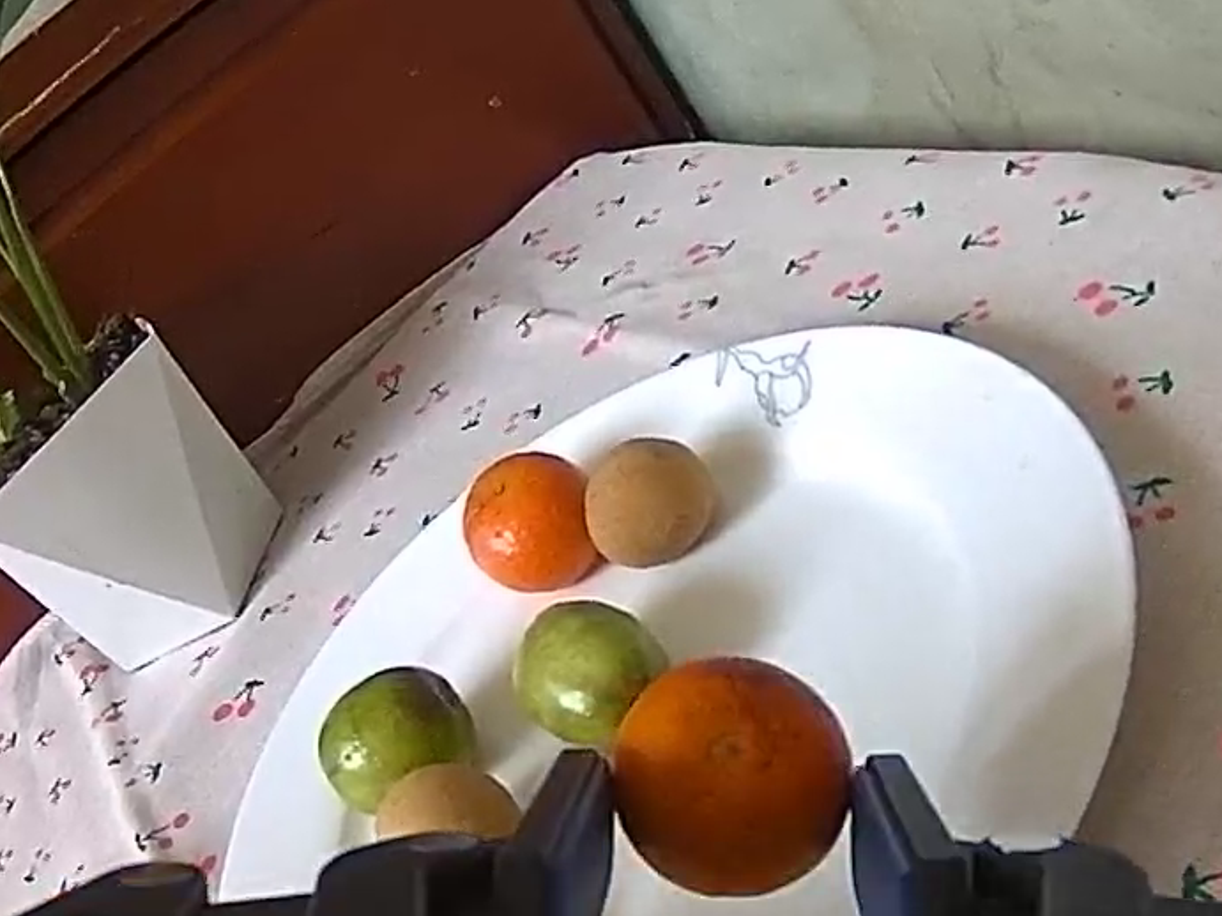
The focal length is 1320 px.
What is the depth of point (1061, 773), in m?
0.186
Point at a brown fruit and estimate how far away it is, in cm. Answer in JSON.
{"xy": [649, 494], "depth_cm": 27.5}
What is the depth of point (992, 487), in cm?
24.2
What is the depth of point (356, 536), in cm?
39.5
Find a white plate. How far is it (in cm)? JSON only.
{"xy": [915, 541], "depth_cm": 25.1}
